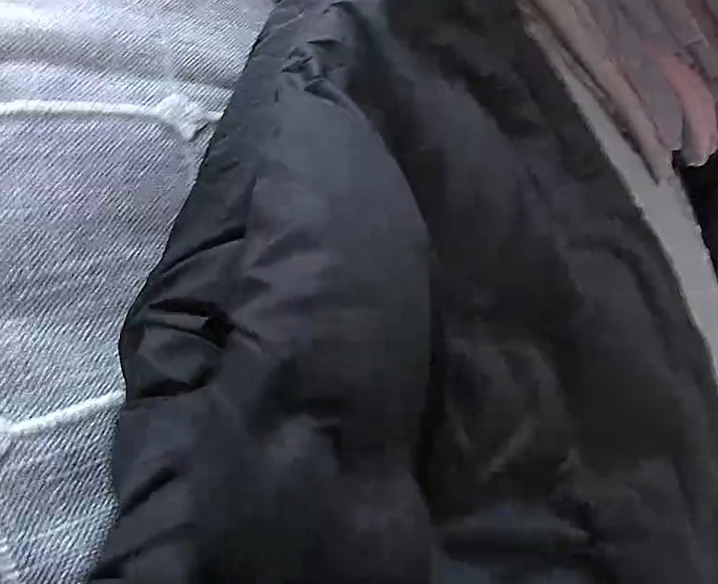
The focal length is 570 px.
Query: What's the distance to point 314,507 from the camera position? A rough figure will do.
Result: 85 millimetres
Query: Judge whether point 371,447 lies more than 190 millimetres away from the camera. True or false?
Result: false
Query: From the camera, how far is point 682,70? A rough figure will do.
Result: 659 millimetres
